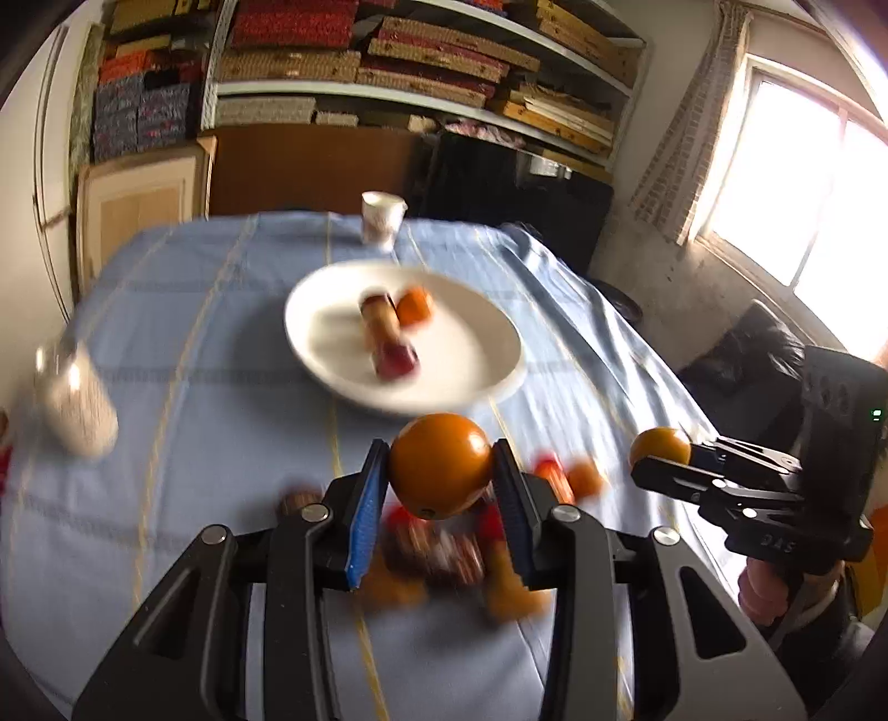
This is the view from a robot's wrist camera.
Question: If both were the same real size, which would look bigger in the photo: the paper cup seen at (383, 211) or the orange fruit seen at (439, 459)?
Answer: the orange fruit

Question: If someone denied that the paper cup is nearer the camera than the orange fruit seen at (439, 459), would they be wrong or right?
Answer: right

